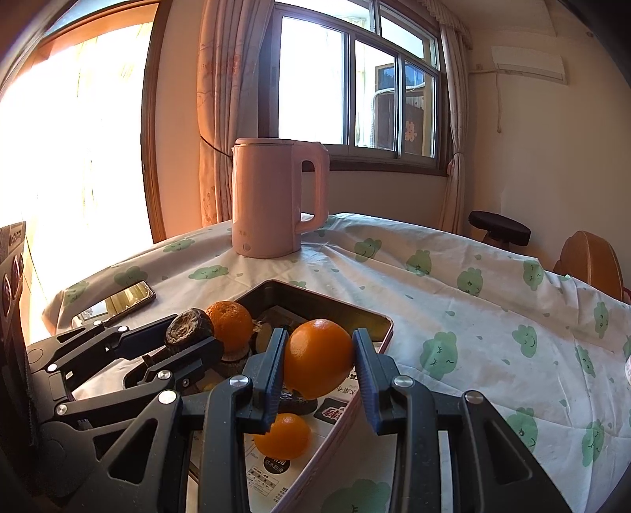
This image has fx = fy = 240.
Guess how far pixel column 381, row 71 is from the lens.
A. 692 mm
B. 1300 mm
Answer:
B. 1300 mm
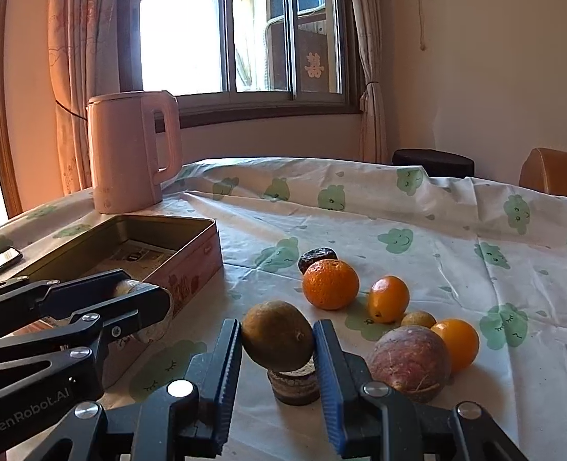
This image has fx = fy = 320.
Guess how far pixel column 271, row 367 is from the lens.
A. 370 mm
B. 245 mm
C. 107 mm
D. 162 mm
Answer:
C. 107 mm
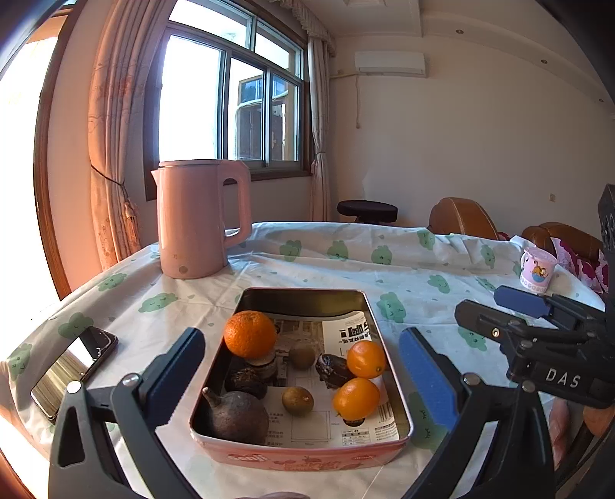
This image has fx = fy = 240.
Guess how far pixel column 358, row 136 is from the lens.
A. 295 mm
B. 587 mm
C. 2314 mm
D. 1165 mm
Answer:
C. 2314 mm
